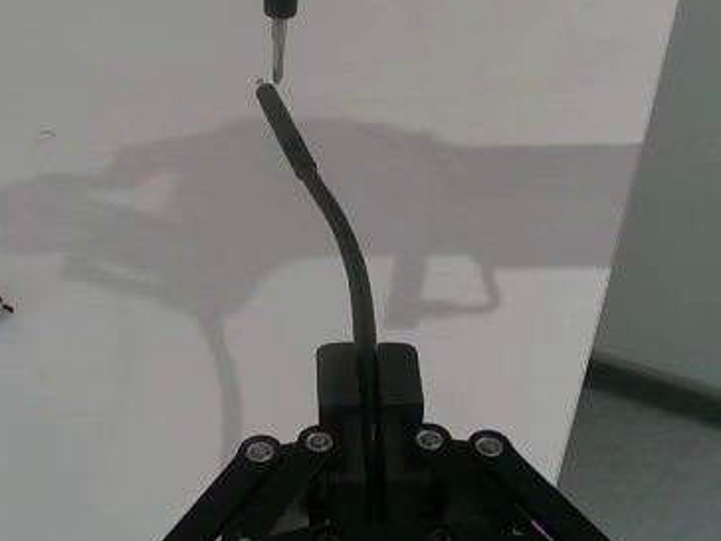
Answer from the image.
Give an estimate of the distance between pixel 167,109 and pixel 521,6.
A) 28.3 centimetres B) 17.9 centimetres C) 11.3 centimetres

B)

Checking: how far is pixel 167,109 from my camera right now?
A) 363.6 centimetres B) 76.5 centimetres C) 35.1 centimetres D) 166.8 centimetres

C)

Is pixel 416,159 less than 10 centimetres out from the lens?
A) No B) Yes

A)

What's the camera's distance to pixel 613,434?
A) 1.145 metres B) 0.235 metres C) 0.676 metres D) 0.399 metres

A)

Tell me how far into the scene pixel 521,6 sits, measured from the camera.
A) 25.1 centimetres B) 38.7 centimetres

B)

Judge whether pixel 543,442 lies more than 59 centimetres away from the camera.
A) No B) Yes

A)

